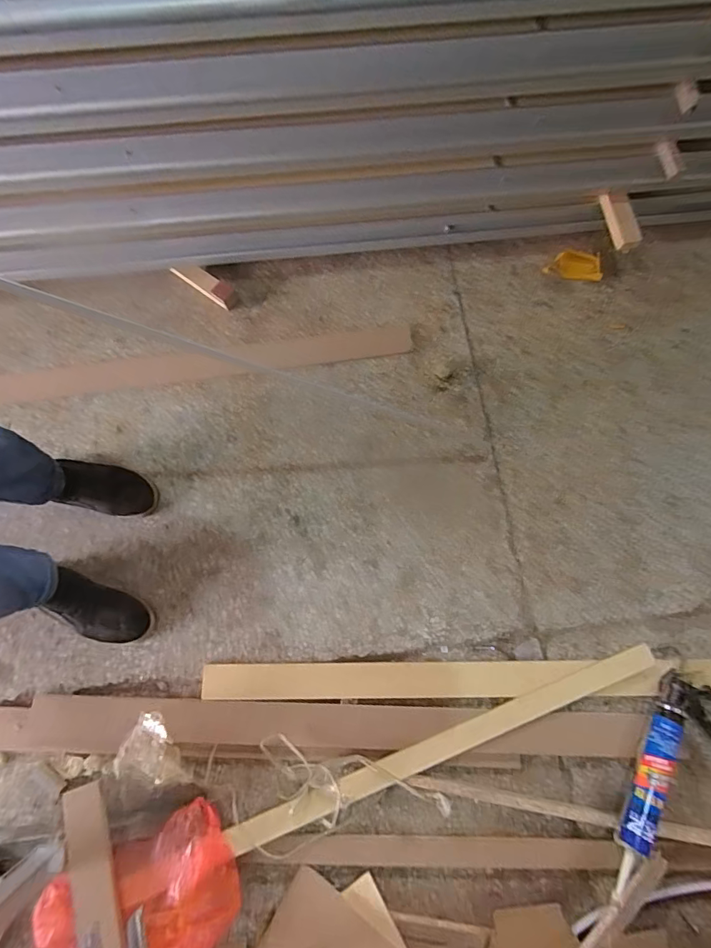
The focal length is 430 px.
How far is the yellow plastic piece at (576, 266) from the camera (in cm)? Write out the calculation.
Opposite edges: (543, 268), (603, 276)
Actual span ≈ 14.3 cm
Span in the image = √((603 − 543)² + (276 − 268)²) = 61 px
Distance = focal length × actual span / span in the image = 430 × 14.3 / 61 = 100.8 cm
